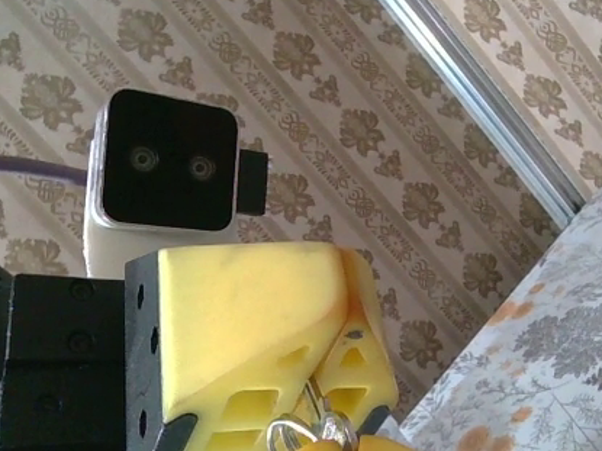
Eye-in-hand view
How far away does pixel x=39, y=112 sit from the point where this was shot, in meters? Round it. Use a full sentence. The distance from the camera to pixel x=39, y=112 is 0.69 meters.
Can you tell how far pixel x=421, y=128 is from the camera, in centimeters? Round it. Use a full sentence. Pixel x=421, y=128 has a depth from the camera of 82 centimeters.
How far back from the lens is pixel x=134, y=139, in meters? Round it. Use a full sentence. The depth of pixel x=134, y=139 is 0.18 meters.
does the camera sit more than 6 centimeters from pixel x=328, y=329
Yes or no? Yes.
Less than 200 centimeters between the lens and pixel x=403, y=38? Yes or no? Yes.
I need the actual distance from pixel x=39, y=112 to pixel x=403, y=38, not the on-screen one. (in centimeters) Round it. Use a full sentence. Measured point to point, pixel x=39, y=112 and pixel x=403, y=38 are 50 centimeters apart.
